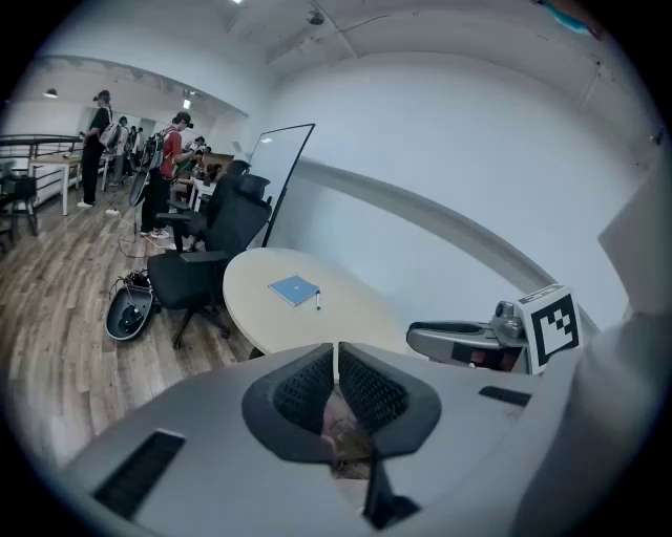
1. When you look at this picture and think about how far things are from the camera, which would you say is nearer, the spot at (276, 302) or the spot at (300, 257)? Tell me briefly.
Going with the spot at (276, 302).
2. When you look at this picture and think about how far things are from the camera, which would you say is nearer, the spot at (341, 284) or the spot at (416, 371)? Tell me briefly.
Going with the spot at (416, 371).
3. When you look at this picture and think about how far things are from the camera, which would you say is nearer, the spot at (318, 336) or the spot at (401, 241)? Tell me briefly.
Going with the spot at (318, 336).
